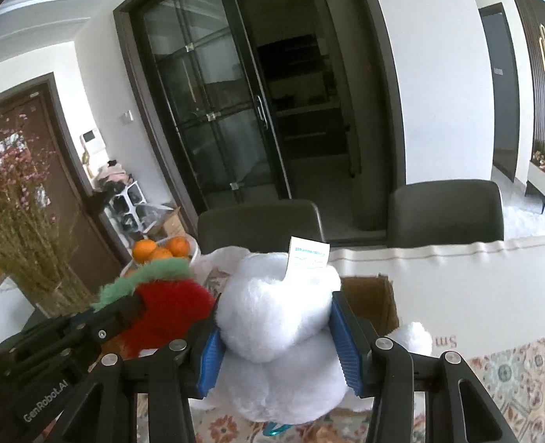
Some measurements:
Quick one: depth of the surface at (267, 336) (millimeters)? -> Maybe 85 mm.
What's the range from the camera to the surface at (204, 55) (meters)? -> Roughly 1.180 m from the viewpoint.
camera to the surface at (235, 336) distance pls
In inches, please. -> The camera is 3.4 in from the surface at (235, 336).
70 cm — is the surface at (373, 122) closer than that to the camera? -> No.
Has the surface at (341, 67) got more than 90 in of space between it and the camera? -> No.
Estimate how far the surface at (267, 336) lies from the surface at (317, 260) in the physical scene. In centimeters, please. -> Straight line: 4.2 cm.
